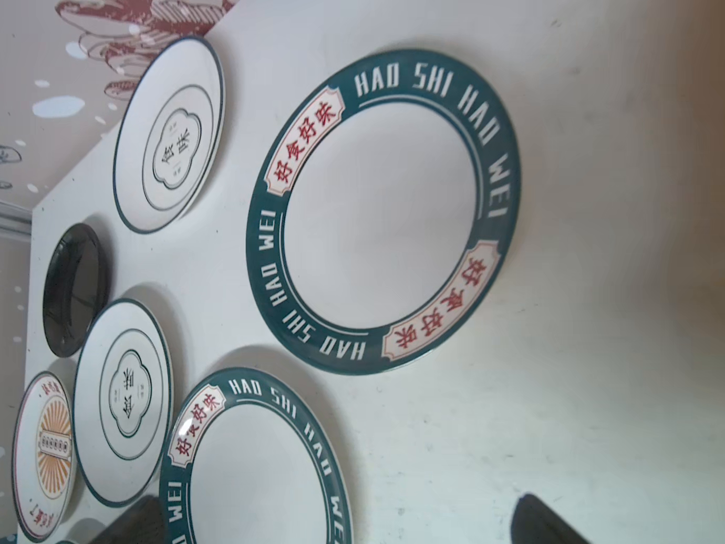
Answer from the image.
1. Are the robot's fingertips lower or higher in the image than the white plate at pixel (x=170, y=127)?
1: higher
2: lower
2
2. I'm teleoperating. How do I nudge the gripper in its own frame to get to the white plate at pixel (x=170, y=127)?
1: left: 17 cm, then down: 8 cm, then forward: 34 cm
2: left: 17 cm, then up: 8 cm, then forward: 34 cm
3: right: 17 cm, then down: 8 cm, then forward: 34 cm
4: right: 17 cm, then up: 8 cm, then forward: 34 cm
2
